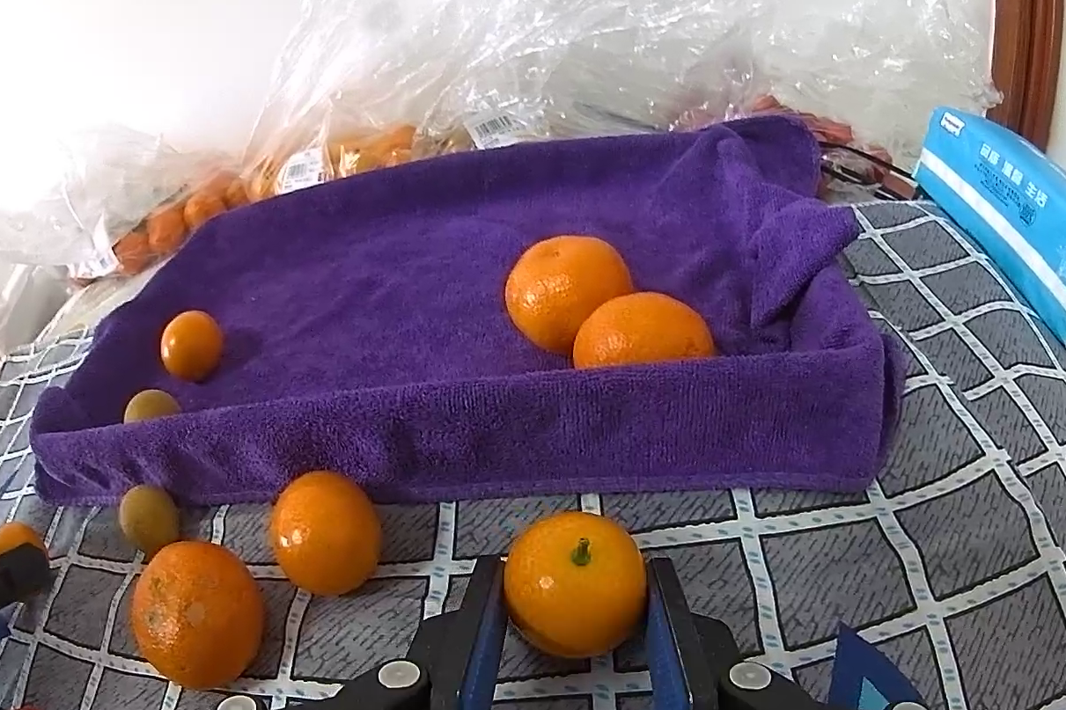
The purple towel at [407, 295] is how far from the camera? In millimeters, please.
~229 millimeters
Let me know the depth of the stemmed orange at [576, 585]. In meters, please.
~0.102 meters
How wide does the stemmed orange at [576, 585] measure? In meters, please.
~0.029 meters
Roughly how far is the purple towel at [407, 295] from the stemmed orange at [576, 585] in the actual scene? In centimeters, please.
~17.4 centimeters
